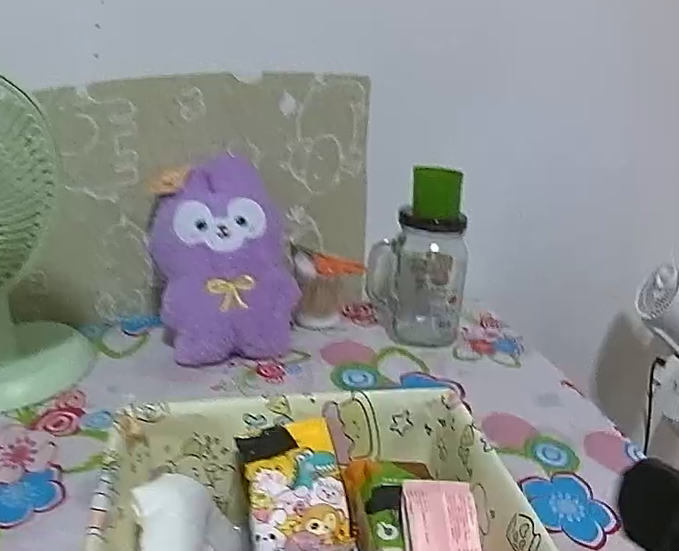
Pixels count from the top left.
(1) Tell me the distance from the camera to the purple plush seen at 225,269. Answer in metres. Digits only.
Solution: 0.536
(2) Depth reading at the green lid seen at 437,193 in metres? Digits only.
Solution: 0.566
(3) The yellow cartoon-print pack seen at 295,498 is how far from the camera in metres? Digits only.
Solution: 0.260
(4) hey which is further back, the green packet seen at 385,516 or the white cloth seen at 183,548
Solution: green packet
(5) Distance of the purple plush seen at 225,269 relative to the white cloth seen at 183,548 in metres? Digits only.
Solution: 0.337
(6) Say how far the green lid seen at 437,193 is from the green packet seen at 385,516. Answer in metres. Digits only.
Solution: 0.371
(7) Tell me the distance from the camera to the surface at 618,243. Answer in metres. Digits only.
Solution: 0.824
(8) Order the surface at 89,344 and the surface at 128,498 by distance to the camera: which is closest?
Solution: surface at 128,498
